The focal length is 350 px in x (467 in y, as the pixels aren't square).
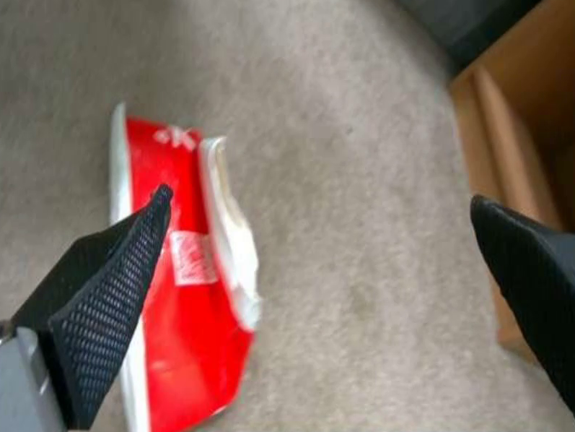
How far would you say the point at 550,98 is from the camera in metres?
0.656

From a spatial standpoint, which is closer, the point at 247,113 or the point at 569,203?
the point at 247,113

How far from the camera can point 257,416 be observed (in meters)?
0.258

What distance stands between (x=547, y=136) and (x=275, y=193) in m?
0.693

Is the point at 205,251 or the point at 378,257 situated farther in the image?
the point at 378,257

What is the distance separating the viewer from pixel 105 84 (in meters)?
0.268

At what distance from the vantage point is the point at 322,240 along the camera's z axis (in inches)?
13.59

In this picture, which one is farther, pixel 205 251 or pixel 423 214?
pixel 423 214

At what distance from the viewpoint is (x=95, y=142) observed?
25.0 cm

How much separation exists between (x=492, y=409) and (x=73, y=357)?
49.8 cm

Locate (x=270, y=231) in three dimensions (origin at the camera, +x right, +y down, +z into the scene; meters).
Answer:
(-0.015, 0.010, 0.312)

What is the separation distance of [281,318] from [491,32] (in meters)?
0.649

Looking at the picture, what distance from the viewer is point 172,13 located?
1.076 ft

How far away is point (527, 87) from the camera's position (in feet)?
2.119

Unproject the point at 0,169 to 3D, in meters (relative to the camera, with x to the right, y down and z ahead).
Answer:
(-0.173, -0.021, 0.213)

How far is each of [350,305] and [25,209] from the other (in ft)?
0.860

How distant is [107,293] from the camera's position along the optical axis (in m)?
0.080

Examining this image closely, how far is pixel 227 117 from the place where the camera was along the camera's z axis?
0.326 m

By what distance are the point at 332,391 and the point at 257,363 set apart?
2.98 inches

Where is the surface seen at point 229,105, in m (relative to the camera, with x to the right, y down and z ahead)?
(-0.055, -0.078, 0.331)

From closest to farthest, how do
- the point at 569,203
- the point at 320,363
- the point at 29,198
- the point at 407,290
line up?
the point at 29,198
the point at 320,363
the point at 407,290
the point at 569,203

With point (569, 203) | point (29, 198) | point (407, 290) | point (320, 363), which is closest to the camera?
point (29, 198)

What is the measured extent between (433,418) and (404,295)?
0.323 ft
